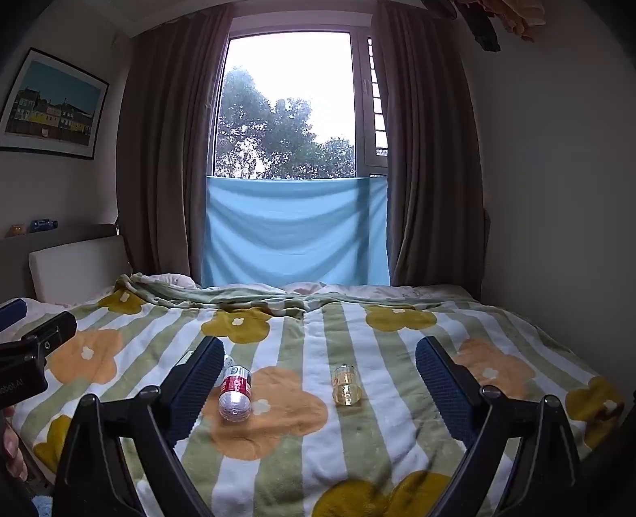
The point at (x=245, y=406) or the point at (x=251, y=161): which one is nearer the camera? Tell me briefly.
It's the point at (x=245, y=406).
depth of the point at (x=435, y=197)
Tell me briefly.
I'd say 115.0 centimeters.
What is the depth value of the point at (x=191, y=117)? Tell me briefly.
Roughly 105.4 centimeters.
